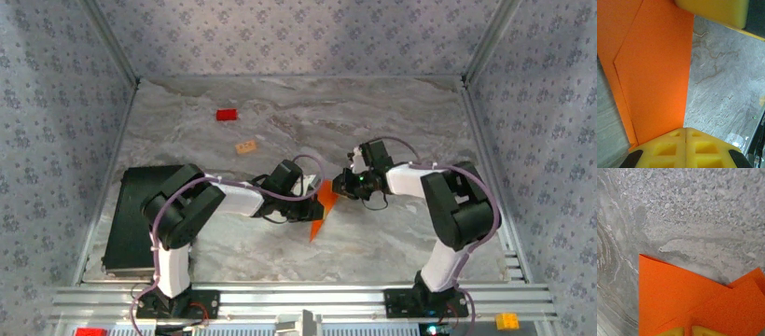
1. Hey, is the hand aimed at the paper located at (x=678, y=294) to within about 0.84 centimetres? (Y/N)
N
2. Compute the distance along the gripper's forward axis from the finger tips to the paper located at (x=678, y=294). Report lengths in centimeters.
The axial distance from the jaws to the paper located at (x=678, y=294) is 1 centimetre.
